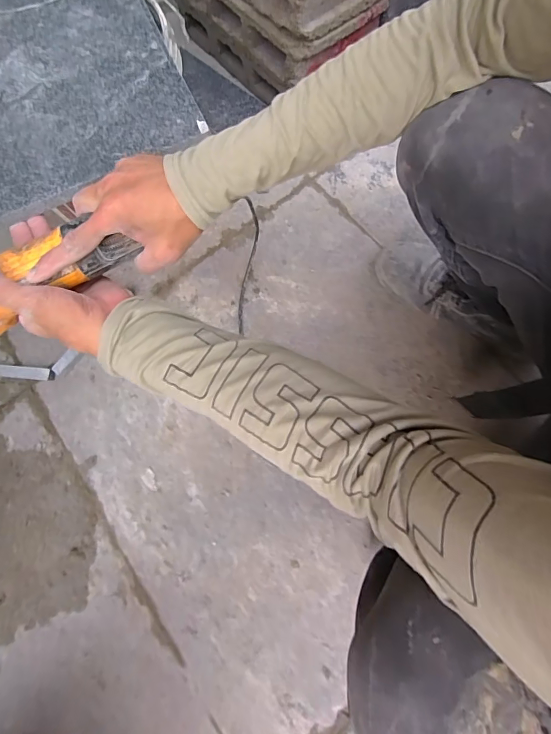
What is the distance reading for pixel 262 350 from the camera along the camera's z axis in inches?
14.32

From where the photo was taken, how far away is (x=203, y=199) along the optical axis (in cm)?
32.4

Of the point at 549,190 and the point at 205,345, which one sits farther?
the point at 205,345

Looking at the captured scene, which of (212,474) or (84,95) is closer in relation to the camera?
(84,95)

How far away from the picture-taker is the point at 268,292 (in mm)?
704

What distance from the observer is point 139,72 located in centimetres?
37.8

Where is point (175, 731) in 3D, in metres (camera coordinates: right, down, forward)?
(-0.129, 0.423, 0.651)

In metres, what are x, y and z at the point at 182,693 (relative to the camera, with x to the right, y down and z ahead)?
(-0.122, 0.383, 0.648)

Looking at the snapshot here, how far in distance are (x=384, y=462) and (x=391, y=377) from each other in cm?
40.5

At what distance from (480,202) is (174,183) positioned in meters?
0.237

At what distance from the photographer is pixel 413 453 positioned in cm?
29.7

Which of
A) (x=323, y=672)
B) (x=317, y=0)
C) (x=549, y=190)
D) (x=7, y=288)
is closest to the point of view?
(x=549, y=190)

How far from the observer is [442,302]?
0.633m

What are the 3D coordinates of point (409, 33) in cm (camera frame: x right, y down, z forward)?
(9.9, -24.4, 25.5)

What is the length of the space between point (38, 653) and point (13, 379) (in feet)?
1.202

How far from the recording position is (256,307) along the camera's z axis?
2.297 ft

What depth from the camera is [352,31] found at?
581mm

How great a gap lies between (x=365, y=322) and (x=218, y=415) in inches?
16.18

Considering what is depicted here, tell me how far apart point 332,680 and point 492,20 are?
72.7cm

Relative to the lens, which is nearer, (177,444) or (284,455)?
(284,455)

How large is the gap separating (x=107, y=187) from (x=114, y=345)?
13.6 centimetres

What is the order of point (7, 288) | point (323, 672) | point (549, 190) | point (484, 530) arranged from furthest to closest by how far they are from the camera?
1. point (323, 672)
2. point (7, 288)
3. point (549, 190)
4. point (484, 530)

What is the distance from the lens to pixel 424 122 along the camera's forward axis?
11.27 inches
